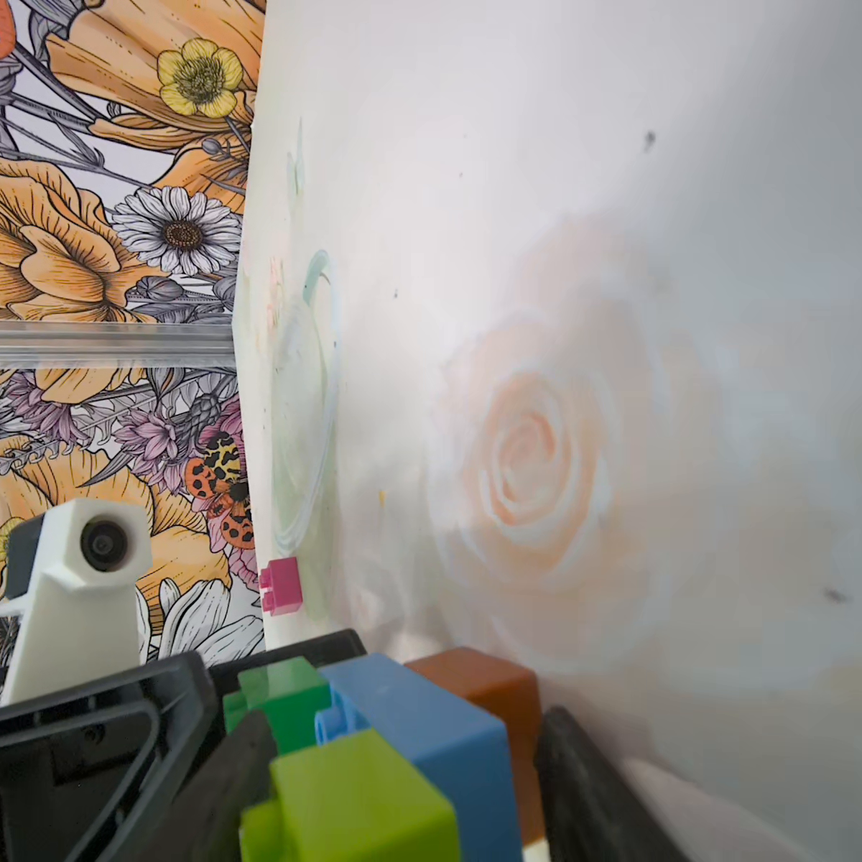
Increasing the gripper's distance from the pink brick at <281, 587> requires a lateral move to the right.
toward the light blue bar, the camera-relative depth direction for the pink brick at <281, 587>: closer
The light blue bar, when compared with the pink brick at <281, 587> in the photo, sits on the right.
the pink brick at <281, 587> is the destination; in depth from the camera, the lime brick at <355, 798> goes farther
